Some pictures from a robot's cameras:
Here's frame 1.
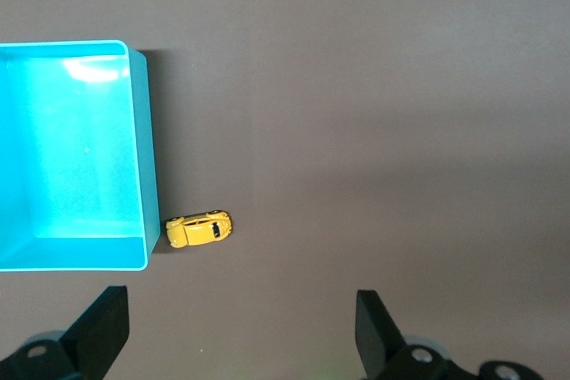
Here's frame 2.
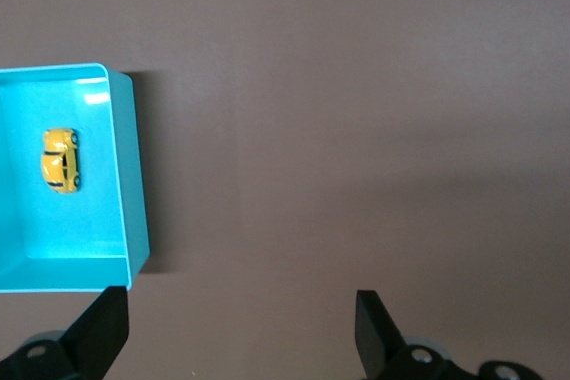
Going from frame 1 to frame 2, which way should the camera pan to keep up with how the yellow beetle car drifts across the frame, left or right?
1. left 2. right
1
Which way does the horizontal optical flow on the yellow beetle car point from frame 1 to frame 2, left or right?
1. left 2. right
1
